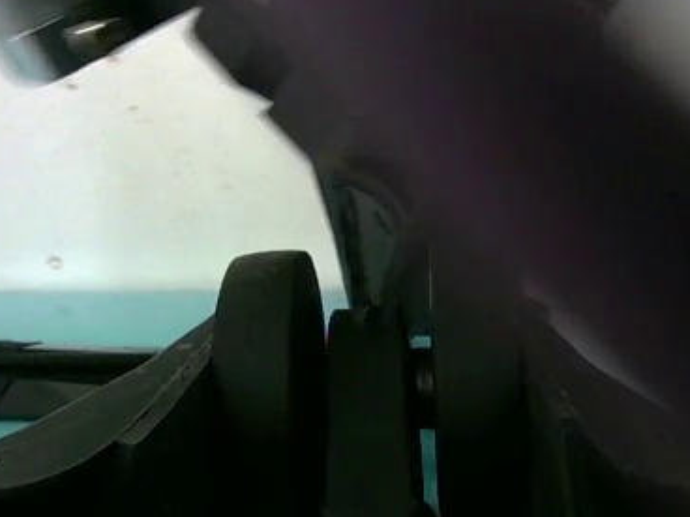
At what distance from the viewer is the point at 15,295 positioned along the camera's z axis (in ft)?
1.26

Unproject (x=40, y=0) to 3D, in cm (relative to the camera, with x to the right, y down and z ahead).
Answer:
(-3.7, -3.2, 9.2)

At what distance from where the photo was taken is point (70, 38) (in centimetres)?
9.7

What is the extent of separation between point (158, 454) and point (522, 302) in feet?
0.20

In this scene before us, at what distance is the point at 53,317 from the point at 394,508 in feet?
0.91

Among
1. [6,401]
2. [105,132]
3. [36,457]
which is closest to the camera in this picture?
[36,457]

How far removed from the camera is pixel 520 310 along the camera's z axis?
116mm

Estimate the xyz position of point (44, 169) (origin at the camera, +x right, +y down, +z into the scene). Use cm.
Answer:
(-14.5, -4.3, 36.4)

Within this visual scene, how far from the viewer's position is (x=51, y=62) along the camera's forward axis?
9.7cm

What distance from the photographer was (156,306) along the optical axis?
35.3 centimetres

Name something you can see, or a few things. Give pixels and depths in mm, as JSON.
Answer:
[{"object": "wheel", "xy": [272, 384], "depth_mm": 112}]

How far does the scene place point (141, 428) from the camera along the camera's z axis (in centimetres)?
9.1

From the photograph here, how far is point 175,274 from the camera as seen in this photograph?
1.175 ft

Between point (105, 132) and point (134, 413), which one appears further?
point (105, 132)

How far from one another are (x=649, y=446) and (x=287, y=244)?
26.9 cm

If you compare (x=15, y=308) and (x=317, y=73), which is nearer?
(x=317, y=73)

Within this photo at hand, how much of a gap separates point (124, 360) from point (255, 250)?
10.9 centimetres

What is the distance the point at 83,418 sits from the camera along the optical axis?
9.3 cm
